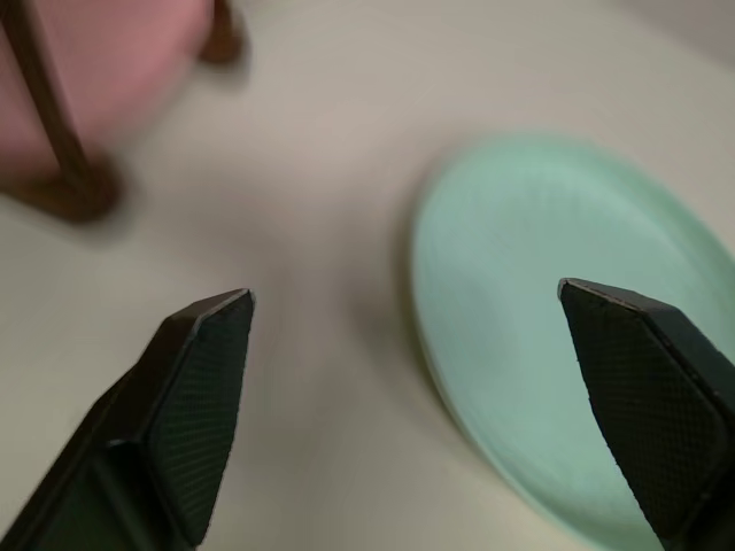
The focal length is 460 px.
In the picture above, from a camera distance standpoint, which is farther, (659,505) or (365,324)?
(365,324)

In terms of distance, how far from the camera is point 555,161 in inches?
9.46

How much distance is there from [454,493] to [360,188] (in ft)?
0.414

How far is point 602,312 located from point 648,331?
0.047 ft

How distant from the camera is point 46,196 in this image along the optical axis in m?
0.148

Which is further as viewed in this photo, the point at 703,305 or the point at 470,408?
the point at 703,305

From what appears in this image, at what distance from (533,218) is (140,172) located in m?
0.177

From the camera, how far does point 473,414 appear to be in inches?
6.65

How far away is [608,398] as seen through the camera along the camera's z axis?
84mm

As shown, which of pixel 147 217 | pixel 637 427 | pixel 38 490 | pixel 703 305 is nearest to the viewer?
pixel 38 490

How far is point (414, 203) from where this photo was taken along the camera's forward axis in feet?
0.678

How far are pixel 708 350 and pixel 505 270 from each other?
139 mm

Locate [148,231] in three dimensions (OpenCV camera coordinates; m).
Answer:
(-0.076, -0.016, 0.161)

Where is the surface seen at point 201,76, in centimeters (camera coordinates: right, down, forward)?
(-7.1, -8.8, 19.9)

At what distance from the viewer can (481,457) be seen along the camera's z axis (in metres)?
0.163

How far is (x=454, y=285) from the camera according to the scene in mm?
192

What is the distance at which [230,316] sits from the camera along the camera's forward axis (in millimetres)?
86

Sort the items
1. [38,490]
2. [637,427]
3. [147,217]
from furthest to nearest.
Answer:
[147,217], [637,427], [38,490]

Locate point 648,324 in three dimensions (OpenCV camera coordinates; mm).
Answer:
(46, 8, 71)

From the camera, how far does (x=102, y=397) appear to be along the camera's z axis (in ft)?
0.206

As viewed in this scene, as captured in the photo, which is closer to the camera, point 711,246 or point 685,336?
point 685,336

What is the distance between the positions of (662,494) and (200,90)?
8.13 inches

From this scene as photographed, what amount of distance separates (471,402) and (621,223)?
0.148 m
